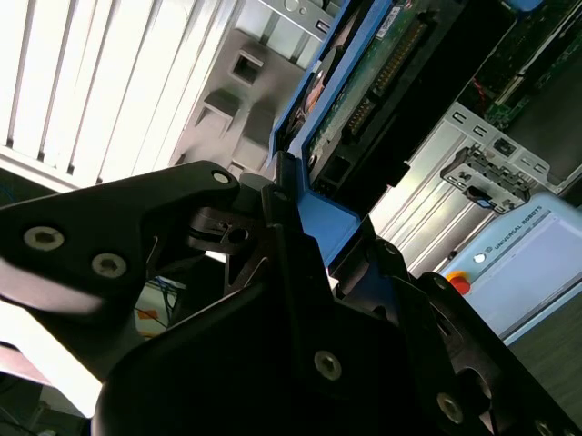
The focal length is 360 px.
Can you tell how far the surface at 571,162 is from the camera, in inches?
The camera is 12.5 in from the surface at 571,162.
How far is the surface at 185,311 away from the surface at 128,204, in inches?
I get 52.5 in.
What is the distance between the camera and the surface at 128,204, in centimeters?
8.7 cm from the camera.
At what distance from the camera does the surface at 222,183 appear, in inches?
Somewhere near 4.4 in.
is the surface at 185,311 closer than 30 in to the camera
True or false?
false
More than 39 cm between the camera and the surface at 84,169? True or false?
true
